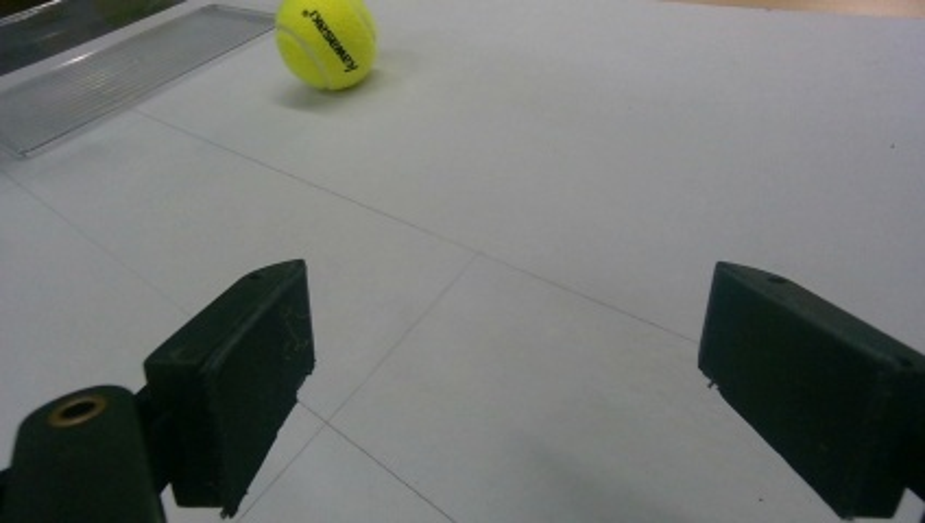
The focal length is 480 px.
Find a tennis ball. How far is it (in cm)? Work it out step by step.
Pixel: (326, 27)
Opposite edges: (278, 44), (374, 44)
Span in pixels = 374 − 278 = 96 px
Actual span ≈ 6.2 cm
Depth = focal length × actual span / span in pixels = 480 × 6.2 / 96 = 31.0 cm
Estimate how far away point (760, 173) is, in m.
0.23
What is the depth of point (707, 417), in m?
0.15
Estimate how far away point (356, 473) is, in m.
0.15
